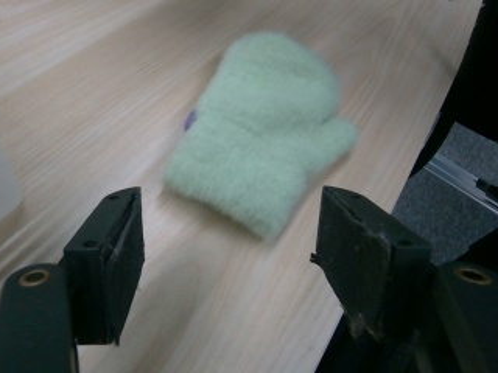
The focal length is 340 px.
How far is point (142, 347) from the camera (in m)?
0.126
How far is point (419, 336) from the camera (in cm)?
6.8
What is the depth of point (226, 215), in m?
0.157
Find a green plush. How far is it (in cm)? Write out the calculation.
Location: (268, 135)
Edge pixels: (201, 96), (325, 167)
Size in the image = sqrt((325 - 201)^2 + (167 - 96)^2) = 143 px
Actual size: about 7.5 cm
Distance from the camera = focal length * actual size / size in the image = 340 * 7.5 / 143 = 17.8 cm
